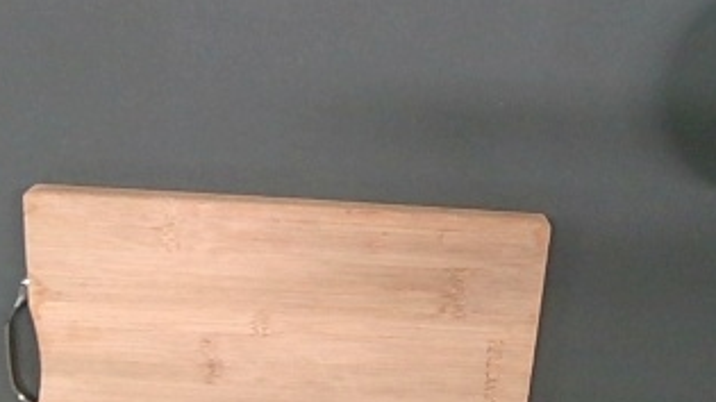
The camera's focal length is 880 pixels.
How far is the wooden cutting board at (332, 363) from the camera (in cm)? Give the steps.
Actual size ≈ 32.4 cm
Opposite edges: (40, 347), (531, 374)
Size in the image = √((531 - 40)² + (374 - 347)²) = 492 px
Distance from the camera = focal length × actual size / size in the image = 880 × 32.4 / 492 = 58.0 cm
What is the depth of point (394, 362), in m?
0.58
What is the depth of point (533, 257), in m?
0.56
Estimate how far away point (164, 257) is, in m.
0.56
